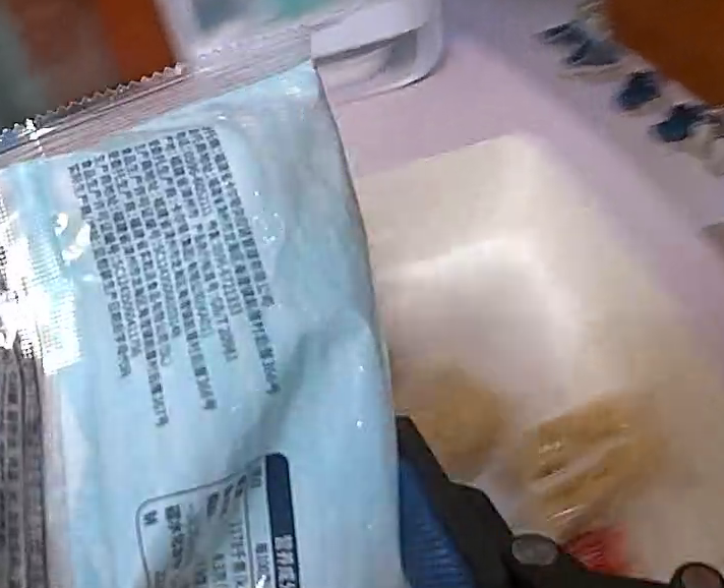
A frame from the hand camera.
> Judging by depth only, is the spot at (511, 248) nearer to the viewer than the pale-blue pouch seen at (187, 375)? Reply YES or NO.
NO.
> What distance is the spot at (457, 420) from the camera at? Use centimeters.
I'd say 34.7 centimeters.
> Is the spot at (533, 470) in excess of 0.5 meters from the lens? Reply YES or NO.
NO.
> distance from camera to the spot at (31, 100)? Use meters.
It's about 0.715 meters away.
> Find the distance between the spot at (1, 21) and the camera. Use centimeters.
Roughly 62.6 centimeters.
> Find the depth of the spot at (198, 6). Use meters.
Approximately 0.528 meters.
